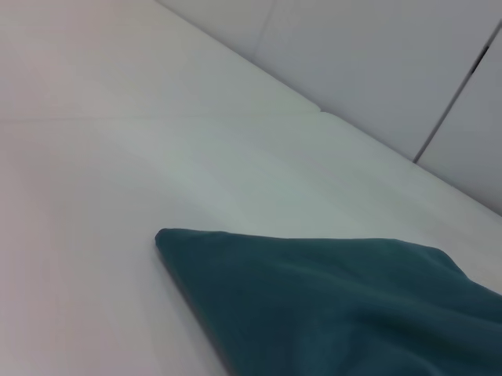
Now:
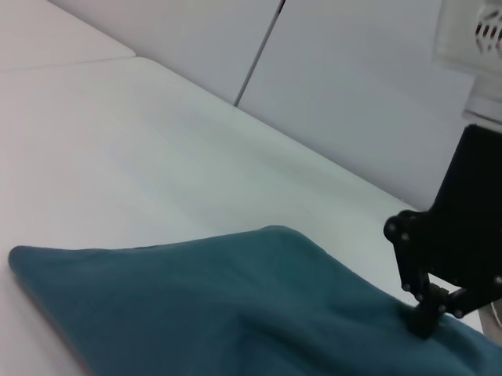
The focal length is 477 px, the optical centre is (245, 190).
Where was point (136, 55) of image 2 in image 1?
[321, 110]
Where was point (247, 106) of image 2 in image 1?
[426, 163]
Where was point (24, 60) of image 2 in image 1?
[228, 107]
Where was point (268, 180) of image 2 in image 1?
[445, 238]
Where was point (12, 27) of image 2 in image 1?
[221, 81]
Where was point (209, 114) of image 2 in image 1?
[386, 168]
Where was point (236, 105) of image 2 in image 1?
[415, 161]
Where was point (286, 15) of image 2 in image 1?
[481, 75]
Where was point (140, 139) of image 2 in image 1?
[317, 182]
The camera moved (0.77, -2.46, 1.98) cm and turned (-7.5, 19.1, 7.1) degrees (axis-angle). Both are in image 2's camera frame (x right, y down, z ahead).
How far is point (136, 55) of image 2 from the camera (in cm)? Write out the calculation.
Same point in image 1: (321, 110)
Lens distortion: small
Corrected for the turn = (321, 110) rotated by (7.5, -19.1, -7.1) degrees = (145, 44)
Parallax in y = 44 - 55 = -11 px
Pixels from centre = 44 - 190 = -146 px
Depth = (focal length · move down - pixels from centre · move ahead) / parallax = (477 · (-2.46) - (-146) · 1.98) / (-11) = (-1173.42 - (-289.08)) / (-11) = -884.34 / (-11) = 80.4 cm
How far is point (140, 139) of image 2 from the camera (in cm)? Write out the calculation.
Same point in image 1: (317, 182)
Lens distortion: small
Corrected for the turn = (317, 182) rotated by (7.5, -19.1, -7.1) degrees = (151, 119)
Parallax in y = 119 - 139 = -20 px
Pixels from centre = 119 - 190 = -71 px
Depth = (focal length · move down - pixels from centre · move ahead) / parallax = (477 · (-2.46) - (-71) · 1.98) / (-20) = (-1173.42 - (-140.58)) / (-20) = -1032.84 / (-20) = 51.6 cm
